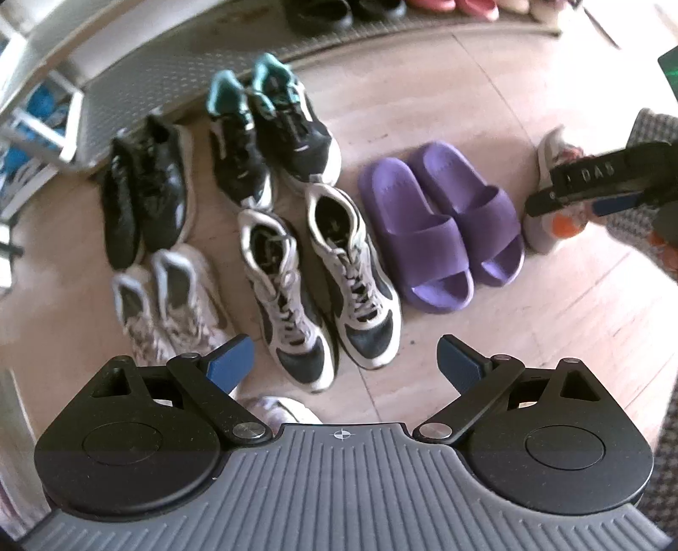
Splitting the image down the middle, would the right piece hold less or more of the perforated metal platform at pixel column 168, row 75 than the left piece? Less
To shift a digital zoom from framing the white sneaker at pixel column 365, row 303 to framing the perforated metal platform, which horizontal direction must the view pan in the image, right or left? Left
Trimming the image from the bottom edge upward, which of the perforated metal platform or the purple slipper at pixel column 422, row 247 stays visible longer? The perforated metal platform
